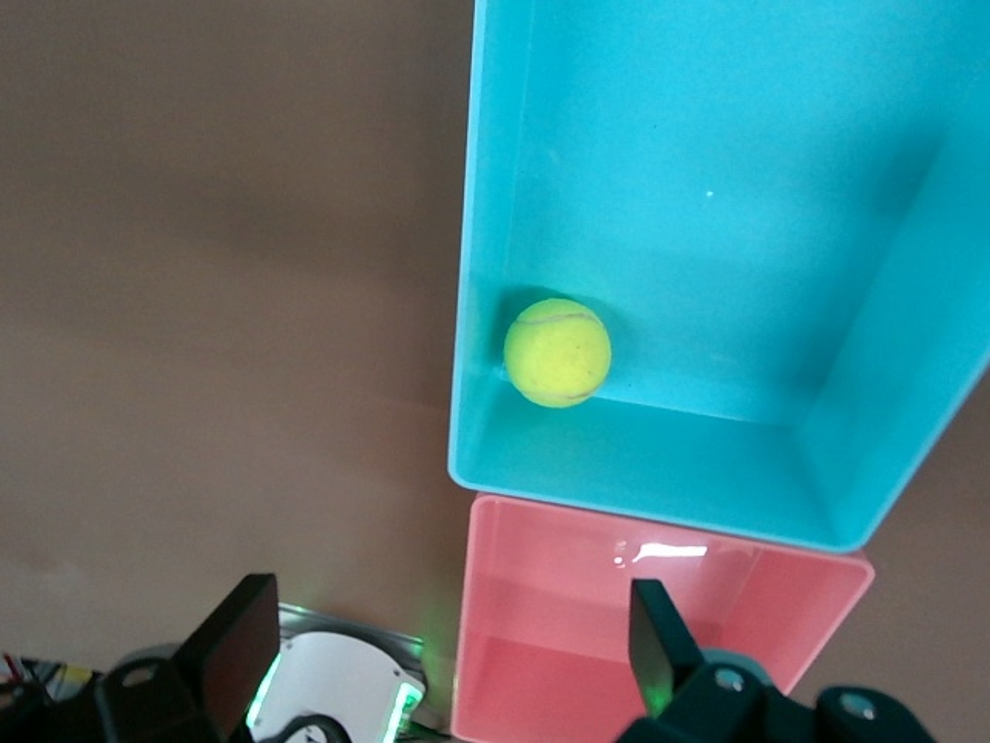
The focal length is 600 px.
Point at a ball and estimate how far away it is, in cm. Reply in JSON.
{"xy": [557, 352], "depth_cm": 34.3}
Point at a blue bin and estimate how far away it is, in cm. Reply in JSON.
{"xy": [466, 279], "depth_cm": 28.1}
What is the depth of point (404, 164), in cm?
35.5
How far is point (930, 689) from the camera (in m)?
0.551
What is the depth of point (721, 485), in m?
0.370
